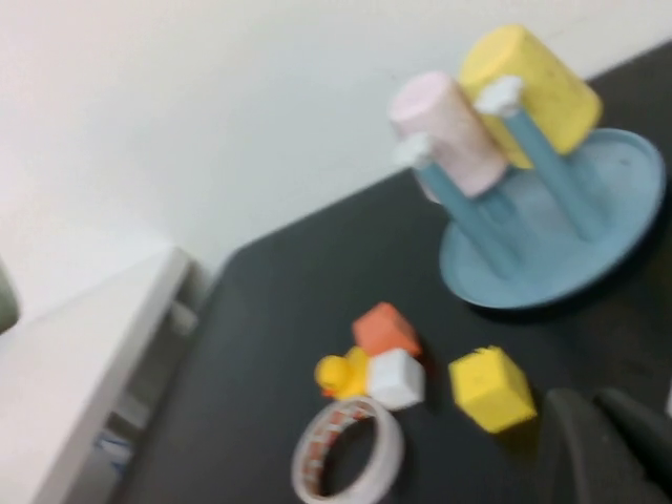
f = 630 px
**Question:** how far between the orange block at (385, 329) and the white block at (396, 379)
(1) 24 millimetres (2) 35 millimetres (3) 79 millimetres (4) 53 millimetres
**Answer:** 4

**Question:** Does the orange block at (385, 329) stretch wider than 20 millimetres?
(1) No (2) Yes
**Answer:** 2

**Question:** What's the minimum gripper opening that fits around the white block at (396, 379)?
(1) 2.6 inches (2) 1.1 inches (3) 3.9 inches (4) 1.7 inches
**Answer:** 4

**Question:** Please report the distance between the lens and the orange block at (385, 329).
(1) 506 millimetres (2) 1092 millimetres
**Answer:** 1

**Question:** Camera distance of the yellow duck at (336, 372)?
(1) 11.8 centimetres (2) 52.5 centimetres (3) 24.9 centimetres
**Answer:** 2

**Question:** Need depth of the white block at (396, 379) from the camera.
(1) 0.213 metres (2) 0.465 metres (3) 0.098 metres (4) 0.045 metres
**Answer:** 2

